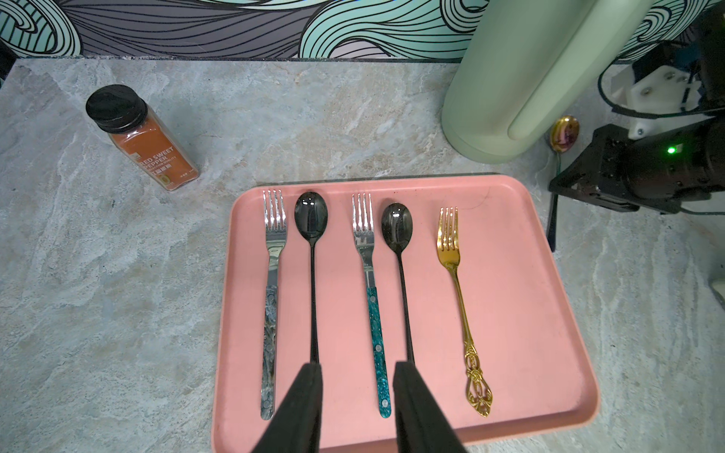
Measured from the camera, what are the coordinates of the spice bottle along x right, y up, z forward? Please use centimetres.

(-21.8, 10.1, 22.8)

